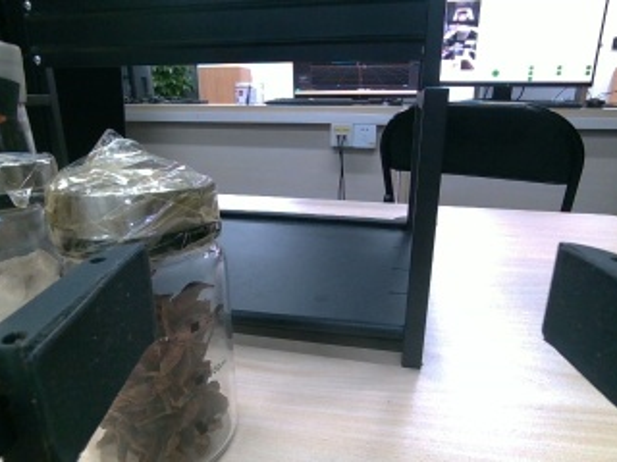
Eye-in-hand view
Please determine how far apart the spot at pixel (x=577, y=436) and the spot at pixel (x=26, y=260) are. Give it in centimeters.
Roughly 27.5cm.
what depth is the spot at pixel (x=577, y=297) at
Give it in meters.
The depth is 0.085m.
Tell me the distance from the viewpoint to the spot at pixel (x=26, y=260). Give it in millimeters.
Around 199mm.
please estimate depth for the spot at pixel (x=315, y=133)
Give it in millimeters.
Its depth is about 1767mm.
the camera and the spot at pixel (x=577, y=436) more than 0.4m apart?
No.
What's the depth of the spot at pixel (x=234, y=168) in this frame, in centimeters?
Around 188.5cm.
